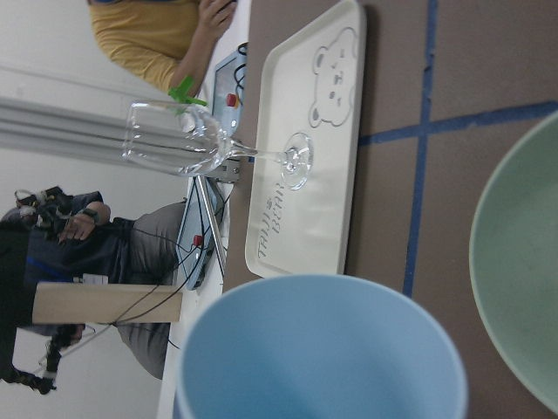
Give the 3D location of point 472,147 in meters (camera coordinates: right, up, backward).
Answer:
(0.135, 0.045, -0.285)

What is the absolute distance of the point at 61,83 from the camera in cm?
223.7

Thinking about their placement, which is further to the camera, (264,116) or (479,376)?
(264,116)

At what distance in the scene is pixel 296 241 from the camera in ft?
1.573

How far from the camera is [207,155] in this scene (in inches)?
16.85

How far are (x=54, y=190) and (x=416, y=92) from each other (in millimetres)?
1131

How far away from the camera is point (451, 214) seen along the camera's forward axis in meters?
0.295

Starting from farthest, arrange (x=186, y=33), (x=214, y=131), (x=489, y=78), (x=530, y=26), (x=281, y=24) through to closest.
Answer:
(x=186, y=33) > (x=281, y=24) > (x=214, y=131) > (x=489, y=78) > (x=530, y=26)

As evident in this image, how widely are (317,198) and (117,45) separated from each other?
1182 millimetres

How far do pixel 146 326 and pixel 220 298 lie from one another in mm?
1365

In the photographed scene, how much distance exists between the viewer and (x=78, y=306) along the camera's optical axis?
113.2cm

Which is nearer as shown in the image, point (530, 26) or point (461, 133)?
point (530, 26)

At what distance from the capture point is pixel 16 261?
105.0 centimetres

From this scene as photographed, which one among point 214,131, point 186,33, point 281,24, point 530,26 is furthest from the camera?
point 186,33

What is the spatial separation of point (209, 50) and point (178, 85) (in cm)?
16.9

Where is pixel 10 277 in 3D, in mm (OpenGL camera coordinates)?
(-694, -168, -1041)

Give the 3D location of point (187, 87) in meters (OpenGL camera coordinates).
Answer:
(-0.280, 0.379, -1.239)

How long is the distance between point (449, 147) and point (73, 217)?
1292 mm

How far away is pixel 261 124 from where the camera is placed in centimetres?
58.5

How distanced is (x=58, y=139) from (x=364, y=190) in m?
0.416

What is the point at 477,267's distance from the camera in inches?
8.35

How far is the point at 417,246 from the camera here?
319 millimetres

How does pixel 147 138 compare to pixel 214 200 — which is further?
pixel 214 200
